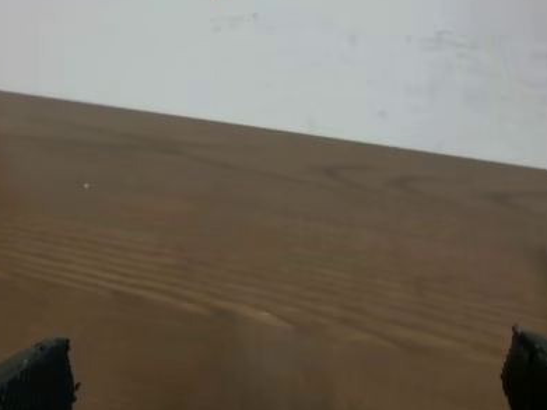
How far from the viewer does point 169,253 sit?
38.5cm

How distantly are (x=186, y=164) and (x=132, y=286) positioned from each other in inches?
8.20

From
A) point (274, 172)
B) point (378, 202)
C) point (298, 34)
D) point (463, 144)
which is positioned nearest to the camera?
point (378, 202)

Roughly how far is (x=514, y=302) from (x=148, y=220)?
324 mm

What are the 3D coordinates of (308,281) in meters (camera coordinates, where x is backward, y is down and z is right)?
(-0.369, 0.062, 0.028)

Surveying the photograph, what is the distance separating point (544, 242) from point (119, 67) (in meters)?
0.56

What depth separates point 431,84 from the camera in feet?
1.83

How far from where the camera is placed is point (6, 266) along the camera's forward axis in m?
0.36

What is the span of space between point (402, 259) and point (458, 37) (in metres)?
0.29

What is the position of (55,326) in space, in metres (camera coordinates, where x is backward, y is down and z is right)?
(-0.311, 0.083, -0.148)

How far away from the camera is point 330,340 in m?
0.32

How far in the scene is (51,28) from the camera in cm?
61.0

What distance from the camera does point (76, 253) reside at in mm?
377

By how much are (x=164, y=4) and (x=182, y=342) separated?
17.17 inches

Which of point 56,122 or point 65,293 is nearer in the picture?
point 65,293

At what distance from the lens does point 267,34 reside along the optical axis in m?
0.56

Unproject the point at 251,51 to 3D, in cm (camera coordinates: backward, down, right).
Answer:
(-57.7, -19.6, -2.9)

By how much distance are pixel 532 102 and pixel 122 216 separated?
19.51 inches

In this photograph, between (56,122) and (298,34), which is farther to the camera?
(56,122)

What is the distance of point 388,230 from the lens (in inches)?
17.38

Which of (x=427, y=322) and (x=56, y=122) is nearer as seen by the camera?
(x=427, y=322)

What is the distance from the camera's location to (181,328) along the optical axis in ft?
1.04

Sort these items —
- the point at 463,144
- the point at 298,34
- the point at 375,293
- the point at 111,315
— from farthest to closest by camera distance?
1. the point at 463,144
2. the point at 298,34
3. the point at 375,293
4. the point at 111,315
